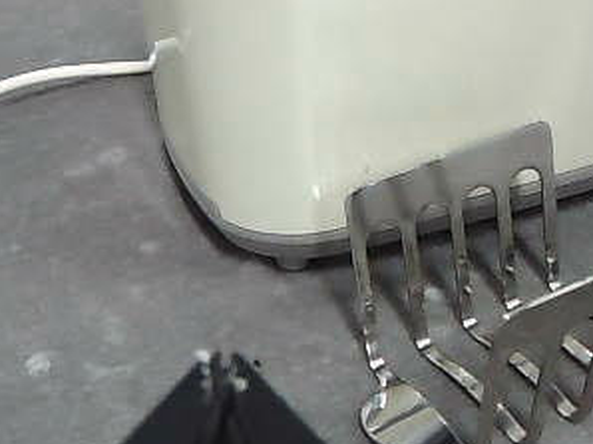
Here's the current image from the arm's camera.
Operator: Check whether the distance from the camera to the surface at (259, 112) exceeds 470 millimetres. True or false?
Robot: false
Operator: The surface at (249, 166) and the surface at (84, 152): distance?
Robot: It comes to 16.0 centimetres.
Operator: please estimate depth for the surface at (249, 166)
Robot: 32.2 centimetres, roughly.
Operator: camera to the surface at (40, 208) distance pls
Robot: 41.2 centimetres.
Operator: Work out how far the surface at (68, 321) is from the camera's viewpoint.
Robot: About 34.1 centimetres.
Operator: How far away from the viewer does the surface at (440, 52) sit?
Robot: The surface at (440, 52) sits about 30.6 centimetres away.
